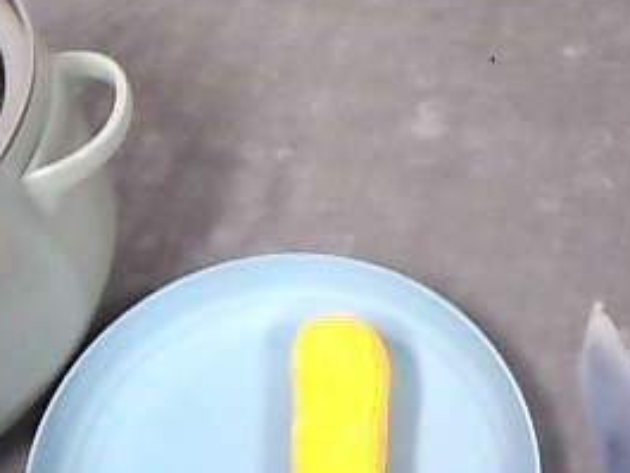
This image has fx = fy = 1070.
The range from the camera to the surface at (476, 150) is 0.531 m.
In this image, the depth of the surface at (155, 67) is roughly 0.601 m.
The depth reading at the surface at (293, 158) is 0.545 m.
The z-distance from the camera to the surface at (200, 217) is 0.528 m.
